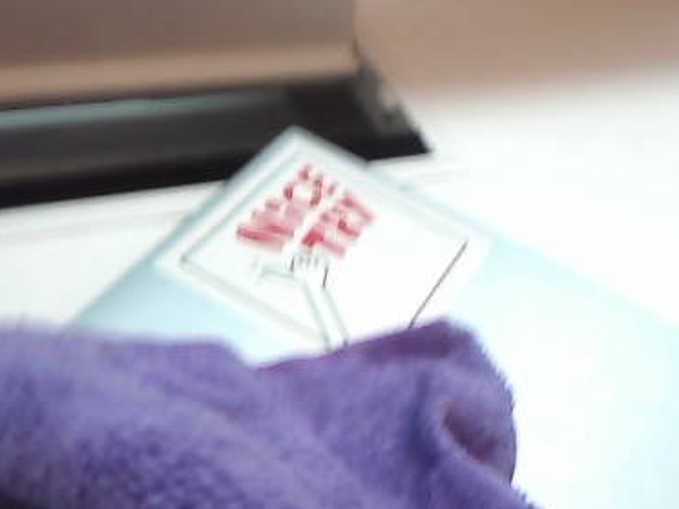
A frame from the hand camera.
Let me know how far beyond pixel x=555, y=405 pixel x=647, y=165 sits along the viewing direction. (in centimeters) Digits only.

14.2

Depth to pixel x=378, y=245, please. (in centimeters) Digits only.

30.2

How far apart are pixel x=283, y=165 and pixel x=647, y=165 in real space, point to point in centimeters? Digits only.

19.0

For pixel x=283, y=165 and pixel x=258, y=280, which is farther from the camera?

pixel x=283, y=165

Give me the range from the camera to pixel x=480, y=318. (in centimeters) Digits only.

28.5

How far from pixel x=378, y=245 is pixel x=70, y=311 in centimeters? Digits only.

10.9

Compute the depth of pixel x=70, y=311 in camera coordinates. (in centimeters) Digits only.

28.1

